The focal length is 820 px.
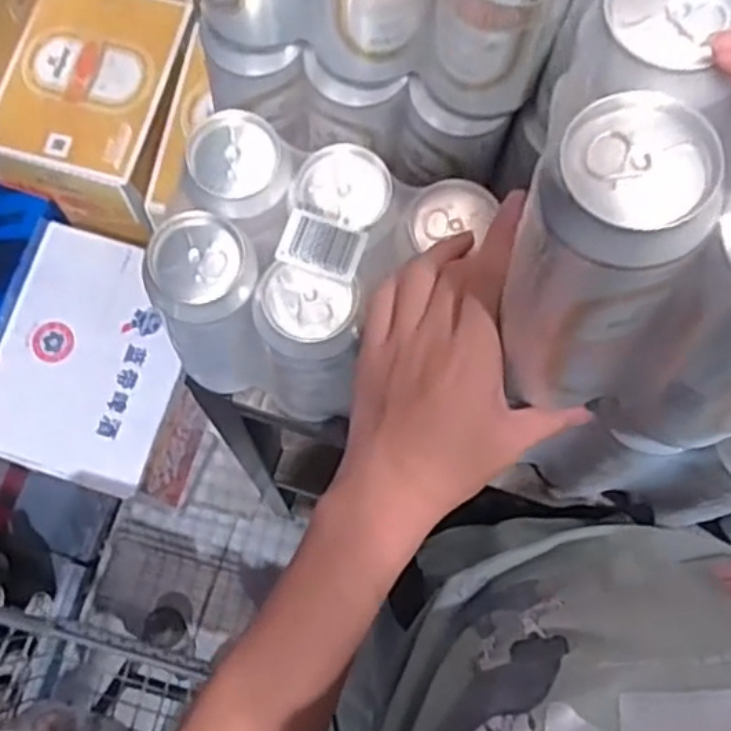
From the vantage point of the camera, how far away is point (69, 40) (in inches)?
45.81

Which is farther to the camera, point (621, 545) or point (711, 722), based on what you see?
point (621, 545)

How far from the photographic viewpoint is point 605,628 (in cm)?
34.3

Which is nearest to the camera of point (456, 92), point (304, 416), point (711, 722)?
point (711, 722)

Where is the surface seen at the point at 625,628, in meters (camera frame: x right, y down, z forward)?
(0.108, 0.110, 0.337)

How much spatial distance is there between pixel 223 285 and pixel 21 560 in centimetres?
105.1

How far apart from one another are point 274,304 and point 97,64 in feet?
2.785

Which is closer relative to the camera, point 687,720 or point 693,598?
point 687,720

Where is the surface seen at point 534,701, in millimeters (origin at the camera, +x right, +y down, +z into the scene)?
(62, 125, 295)

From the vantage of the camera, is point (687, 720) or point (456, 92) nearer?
point (687, 720)

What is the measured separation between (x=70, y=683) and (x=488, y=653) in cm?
81.8

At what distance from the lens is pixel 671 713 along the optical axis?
273 mm

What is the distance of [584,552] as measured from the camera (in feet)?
1.355

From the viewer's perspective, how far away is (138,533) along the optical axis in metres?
1.446

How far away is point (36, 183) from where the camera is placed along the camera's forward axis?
1175 mm

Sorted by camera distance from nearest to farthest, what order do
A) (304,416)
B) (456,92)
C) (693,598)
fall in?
(693,598), (456,92), (304,416)

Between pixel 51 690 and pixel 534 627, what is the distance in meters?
0.784

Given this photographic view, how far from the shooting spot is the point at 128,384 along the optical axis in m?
1.122

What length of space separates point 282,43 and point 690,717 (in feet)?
1.331

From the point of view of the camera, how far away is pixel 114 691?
1064 millimetres

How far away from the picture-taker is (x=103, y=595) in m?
1.420

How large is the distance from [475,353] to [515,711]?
16.9 cm

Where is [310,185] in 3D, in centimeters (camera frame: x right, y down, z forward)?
(-3.2, -10.0, 48.1)
